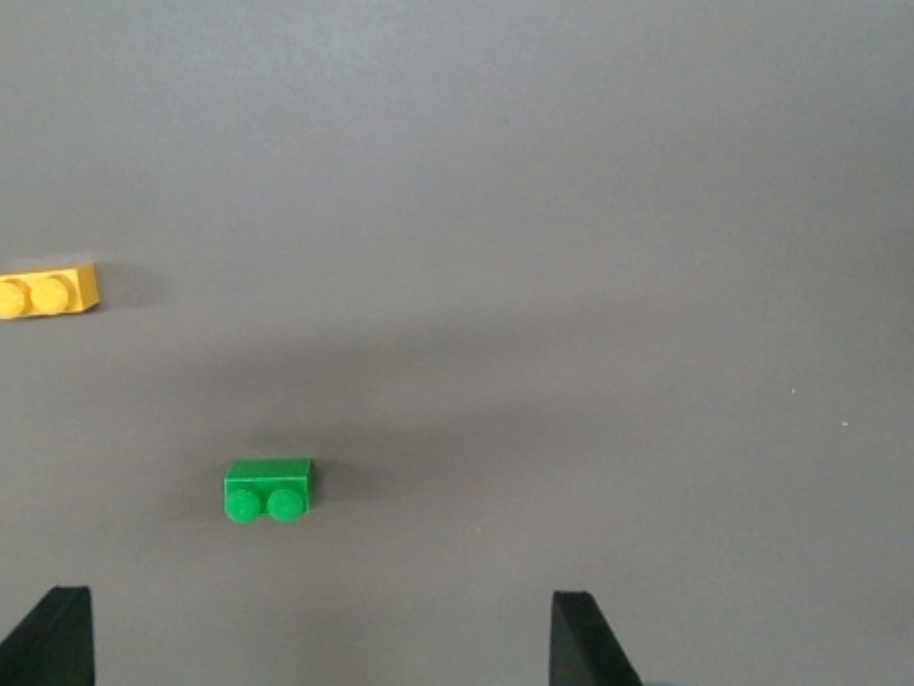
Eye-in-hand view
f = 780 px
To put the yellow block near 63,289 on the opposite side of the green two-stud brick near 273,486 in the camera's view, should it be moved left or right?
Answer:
Right.
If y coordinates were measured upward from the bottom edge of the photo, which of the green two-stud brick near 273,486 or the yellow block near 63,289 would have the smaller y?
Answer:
The green two-stud brick.
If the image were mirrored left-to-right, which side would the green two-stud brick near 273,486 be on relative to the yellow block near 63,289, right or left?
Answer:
Left.
